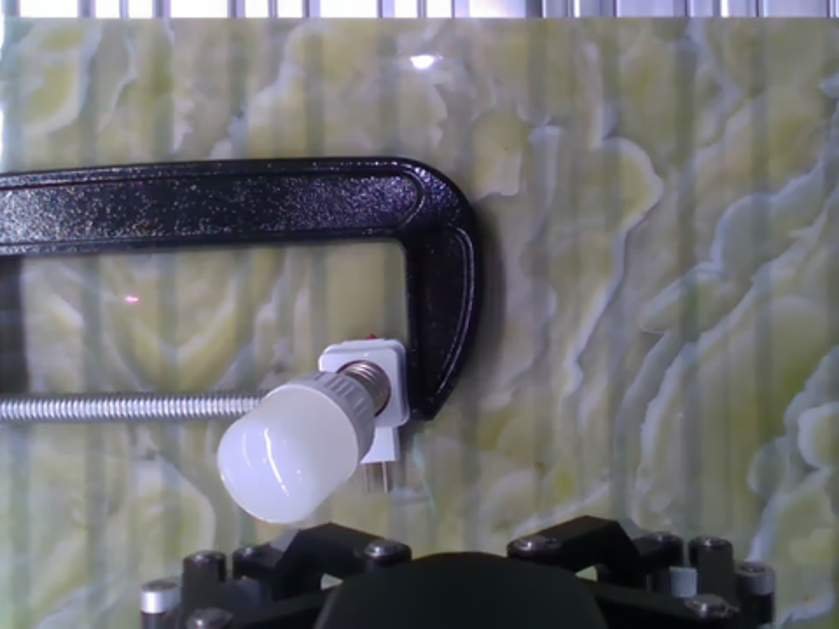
> Quick one: depth of the bulb?
~30.9 cm.
> Figure out the length of the bulb.
~6.8 cm.
> I'm about to grab the bulb. How wide is it?
~4.6 cm.
